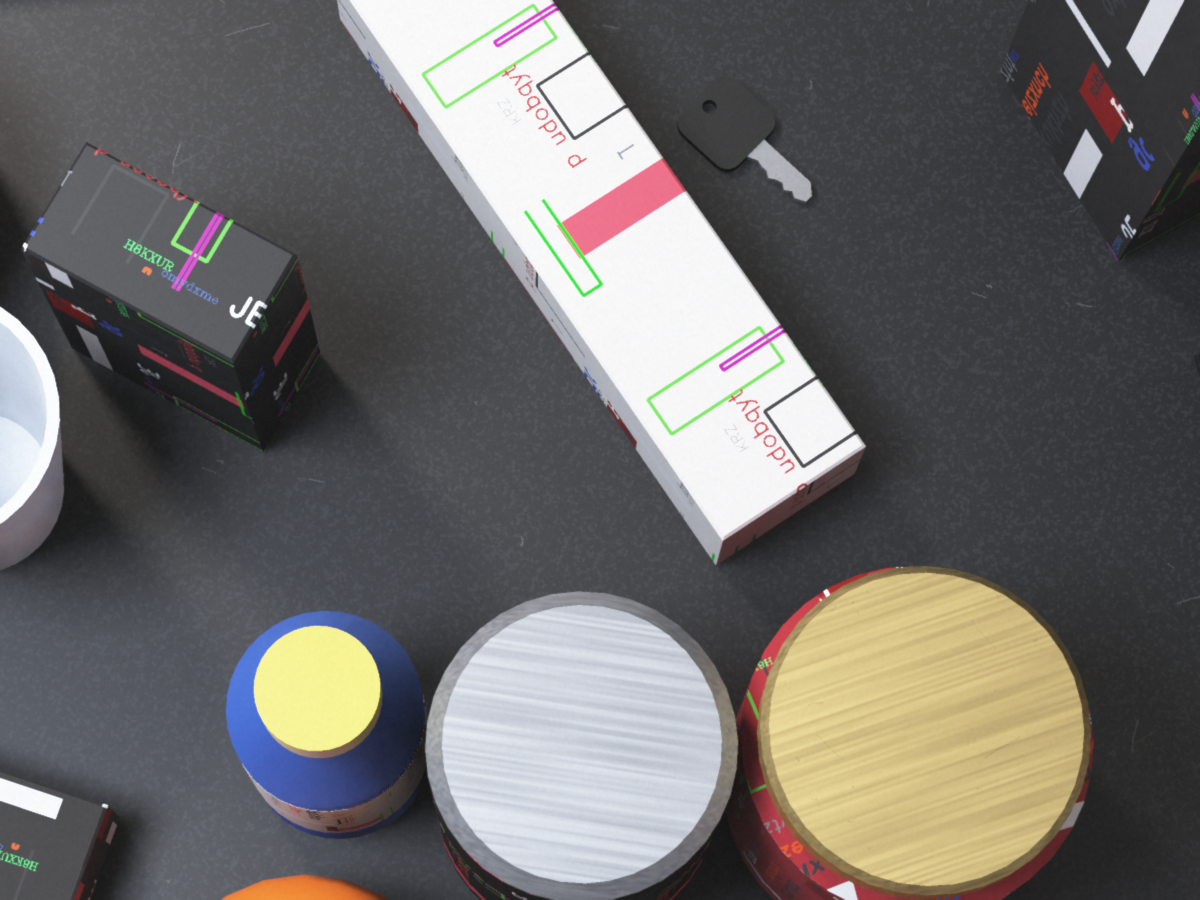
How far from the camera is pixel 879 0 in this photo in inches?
38.38

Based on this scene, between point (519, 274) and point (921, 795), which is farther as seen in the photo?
point (519, 274)

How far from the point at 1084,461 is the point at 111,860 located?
284 mm

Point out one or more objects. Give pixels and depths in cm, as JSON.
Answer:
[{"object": "can", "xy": [580, 752], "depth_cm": 81.5}, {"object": "bottle", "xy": [330, 723], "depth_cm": 82.2}]

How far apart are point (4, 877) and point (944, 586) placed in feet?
0.836

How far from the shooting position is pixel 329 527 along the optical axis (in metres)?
0.938

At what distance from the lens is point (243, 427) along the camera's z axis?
0.922 metres

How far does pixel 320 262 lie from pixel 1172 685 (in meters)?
0.259

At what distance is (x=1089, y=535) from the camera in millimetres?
942

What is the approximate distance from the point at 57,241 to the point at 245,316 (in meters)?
0.050

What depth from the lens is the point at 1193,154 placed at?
2.861 ft

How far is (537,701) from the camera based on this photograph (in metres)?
0.818

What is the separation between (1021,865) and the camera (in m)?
0.815

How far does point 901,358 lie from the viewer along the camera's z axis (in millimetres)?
952

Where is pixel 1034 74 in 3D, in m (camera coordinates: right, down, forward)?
(0.118, -0.102, 0.942)

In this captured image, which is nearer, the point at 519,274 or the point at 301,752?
the point at 301,752

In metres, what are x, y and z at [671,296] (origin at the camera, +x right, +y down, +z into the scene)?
(0.019, -0.041, 0.918)

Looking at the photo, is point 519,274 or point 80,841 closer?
point 80,841
